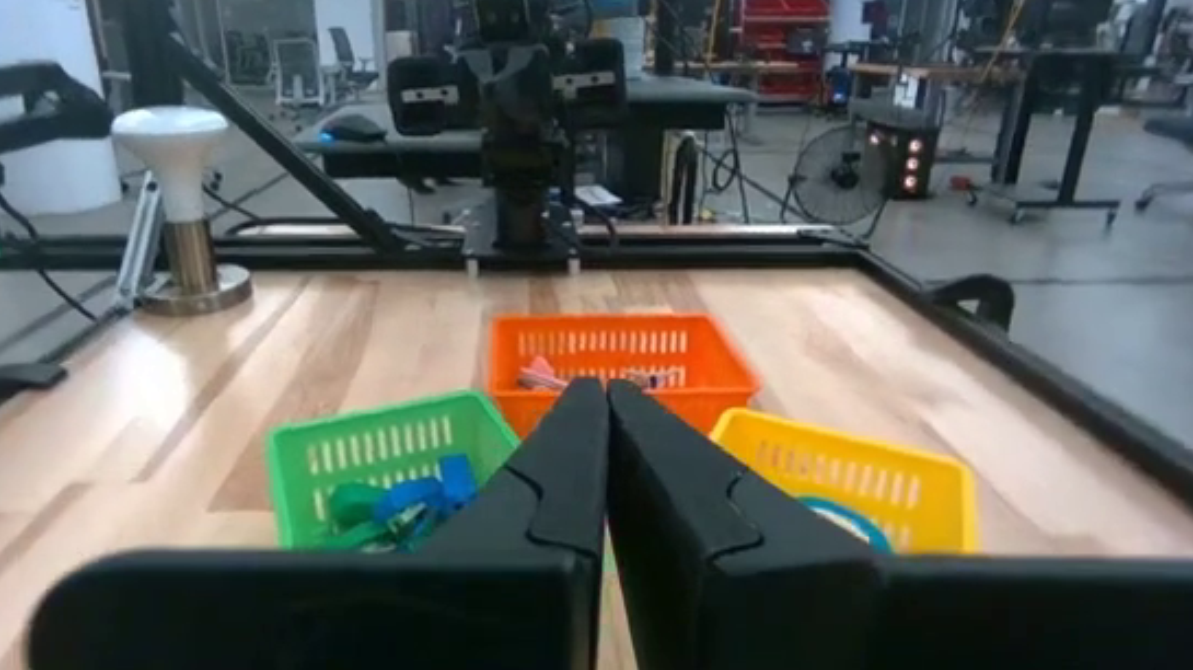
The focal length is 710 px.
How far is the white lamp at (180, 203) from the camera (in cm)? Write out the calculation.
Actual size ≈ 18.2 cm
Opposite edges: (167, 107), (196, 313)
Apparent size = √((196 - 167)² + (313 - 107)²) = 208 px
Distance from the camera = focal length · actual size / apparent size = 710 · 18.2 / 208 = 62.1 cm
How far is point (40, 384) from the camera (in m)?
0.50
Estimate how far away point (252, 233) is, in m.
0.83
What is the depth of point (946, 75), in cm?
355.8
